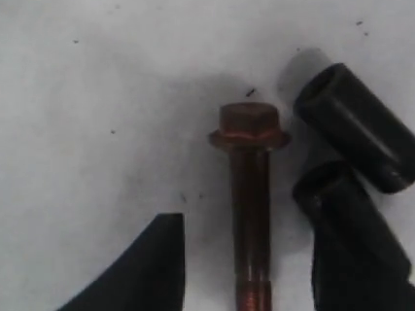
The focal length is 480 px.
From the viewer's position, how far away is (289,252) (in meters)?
0.136

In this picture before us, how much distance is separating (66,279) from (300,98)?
76 mm

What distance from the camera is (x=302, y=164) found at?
13.1 cm

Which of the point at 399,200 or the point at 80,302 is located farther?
the point at 399,200

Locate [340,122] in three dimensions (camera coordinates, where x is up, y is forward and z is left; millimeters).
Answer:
(8, 112, -32)

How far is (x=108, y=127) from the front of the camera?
12.4 cm

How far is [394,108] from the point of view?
13.1 cm

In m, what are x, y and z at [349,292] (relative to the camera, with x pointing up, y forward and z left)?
(-0.025, 0.088, -0.026)

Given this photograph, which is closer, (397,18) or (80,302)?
(80,302)

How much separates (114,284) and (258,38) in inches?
2.78

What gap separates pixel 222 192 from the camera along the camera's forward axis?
13.1cm

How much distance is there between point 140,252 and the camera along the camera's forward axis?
9.7cm

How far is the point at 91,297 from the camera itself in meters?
0.083

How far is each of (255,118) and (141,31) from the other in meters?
0.036

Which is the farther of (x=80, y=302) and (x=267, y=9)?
(x=267, y=9)

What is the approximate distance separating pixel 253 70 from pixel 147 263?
2.28 inches

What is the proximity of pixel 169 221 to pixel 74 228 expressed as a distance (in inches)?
1.20

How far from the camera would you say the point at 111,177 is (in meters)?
0.127

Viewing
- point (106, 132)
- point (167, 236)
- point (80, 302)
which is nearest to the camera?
point (80, 302)

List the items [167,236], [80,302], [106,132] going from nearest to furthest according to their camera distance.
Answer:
[80,302] → [167,236] → [106,132]

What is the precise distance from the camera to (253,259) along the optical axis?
12.5cm

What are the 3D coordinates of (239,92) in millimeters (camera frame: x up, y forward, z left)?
(17, 126, -8)
